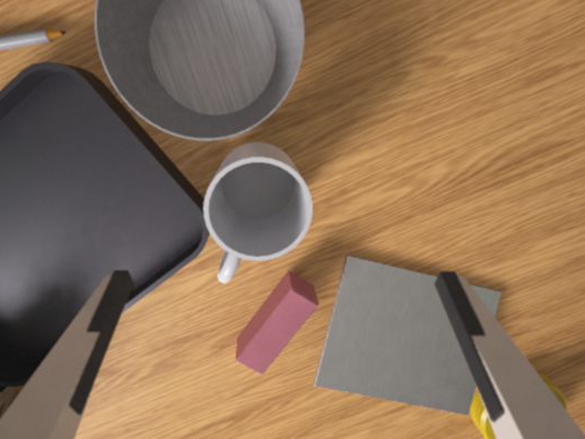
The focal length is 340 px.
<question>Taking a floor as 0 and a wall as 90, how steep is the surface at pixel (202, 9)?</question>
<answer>0 deg</answer>
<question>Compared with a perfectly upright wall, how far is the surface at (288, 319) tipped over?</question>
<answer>90 deg</answer>
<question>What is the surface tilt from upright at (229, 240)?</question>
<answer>1 deg</answer>
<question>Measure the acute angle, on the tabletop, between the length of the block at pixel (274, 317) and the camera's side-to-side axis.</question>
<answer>54 deg</answer>
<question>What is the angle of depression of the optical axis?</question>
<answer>70 deg</answer>
